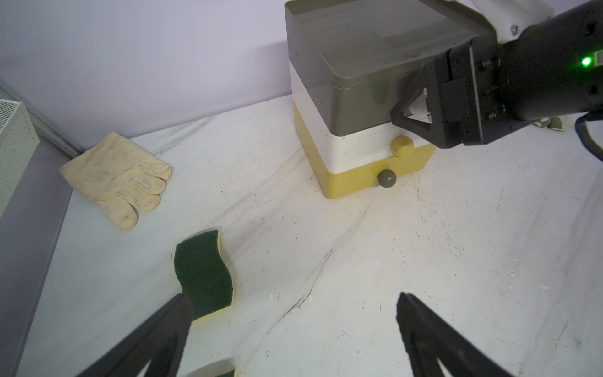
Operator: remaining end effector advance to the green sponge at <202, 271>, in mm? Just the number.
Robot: 159
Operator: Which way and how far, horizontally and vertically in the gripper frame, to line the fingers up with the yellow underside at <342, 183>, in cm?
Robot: right by 7.4, down by 6.4
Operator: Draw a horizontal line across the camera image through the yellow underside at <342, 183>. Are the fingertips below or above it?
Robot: below
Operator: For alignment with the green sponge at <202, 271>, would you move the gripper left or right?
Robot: left
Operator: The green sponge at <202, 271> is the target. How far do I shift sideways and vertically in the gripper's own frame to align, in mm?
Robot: left by 137, down by 156
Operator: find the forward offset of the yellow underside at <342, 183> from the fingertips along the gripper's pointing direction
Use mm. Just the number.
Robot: 242
